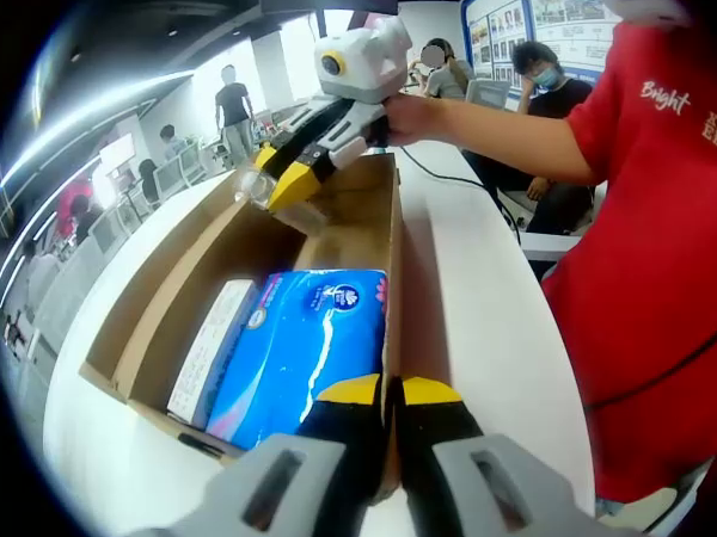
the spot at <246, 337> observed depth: 14.9 centimeters.
